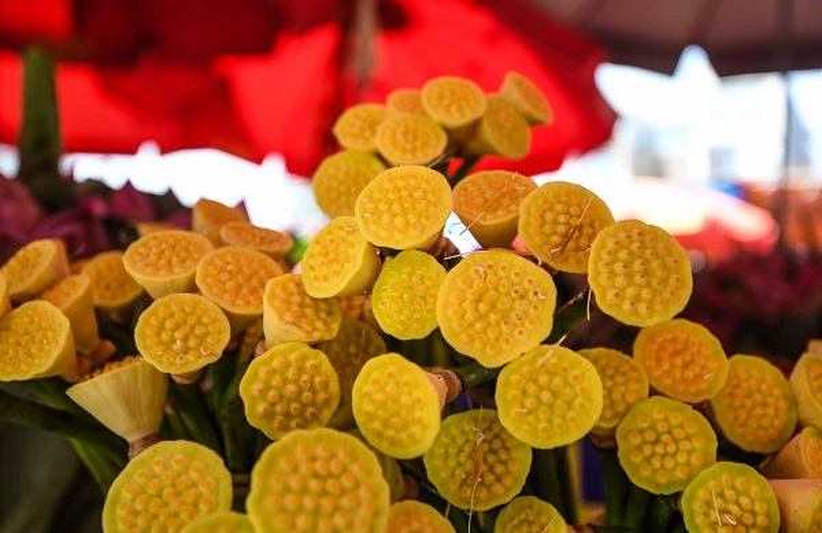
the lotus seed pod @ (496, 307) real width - 0.080 meters
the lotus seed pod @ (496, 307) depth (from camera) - 0.748 meters
